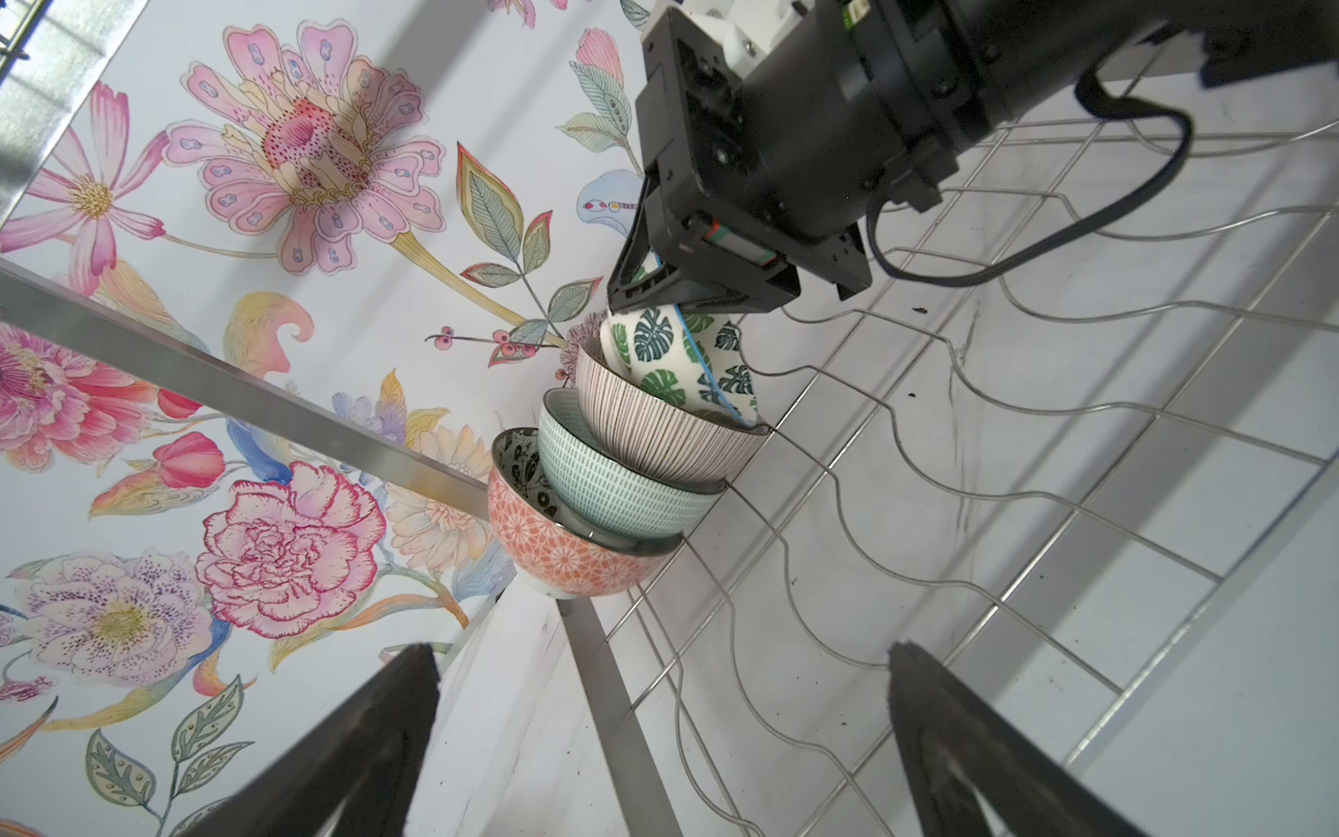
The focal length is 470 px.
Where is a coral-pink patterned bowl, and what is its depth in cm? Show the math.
Pixel: (569, 565)
Edges: (491, 475), (636, 583)
Size in the image = √((636 - 491)² + (583 - 475)²) = 181 px
Actual size ≈ 8.7 cm
Distance = focal length · actual size / size in the image = 470 · 8.7 / 181 = 22.6 cm
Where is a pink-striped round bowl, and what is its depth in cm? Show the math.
Pixel: (676, 446)
Edges: (575, 383), (740, 468)
Size in the image = √((740 - 575)² + (468 - 383)²) = 186 px
Actual size ≈ 9.2 cm
Distance = focal length · actual size / size in the image = 470 · 9.2 / 186 = 23.2 cm
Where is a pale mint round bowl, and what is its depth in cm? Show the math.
Pixel: (630, 503)
Edges: (539, 430), (694, 524)
Size in the image = √((694 - 539)² + (524 - 430)²) = 181 px
Actual size ≈ 8.9 cm
Distance = focal length · actual size / size in the image = 470 · 8.9 / 181 = 23.1 cm
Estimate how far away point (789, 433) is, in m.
0.25
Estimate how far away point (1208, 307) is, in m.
0.16
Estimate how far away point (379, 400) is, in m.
0.39
